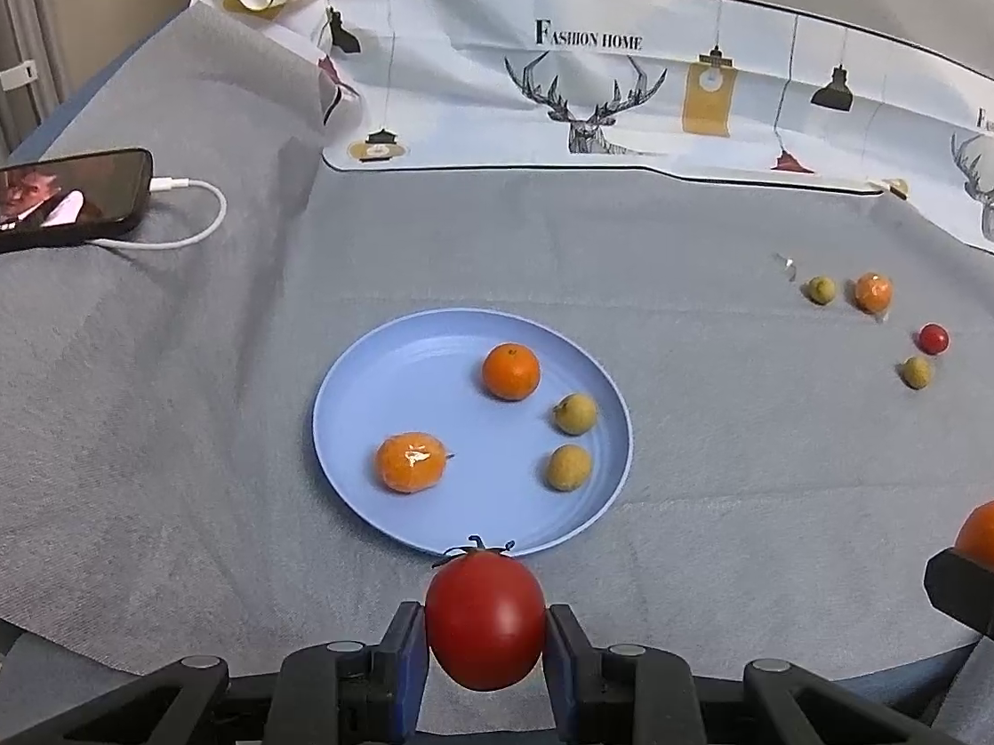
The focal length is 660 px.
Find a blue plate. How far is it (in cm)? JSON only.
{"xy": [366, 372], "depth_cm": 43.4}
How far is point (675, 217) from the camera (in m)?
0.610
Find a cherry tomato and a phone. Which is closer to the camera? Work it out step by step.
Cherry tomato: at (486, 621), depth ≈ 13.4 cm
Phone: at (20, 208), depth ≈ 27.4 cm
Comparison: 13.4 < 27.4
Closer to the camera: cherry tomato
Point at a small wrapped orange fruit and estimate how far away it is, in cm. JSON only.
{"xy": [873, 292], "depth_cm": 54.6}
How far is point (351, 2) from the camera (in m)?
0.572
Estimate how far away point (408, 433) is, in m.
0.418
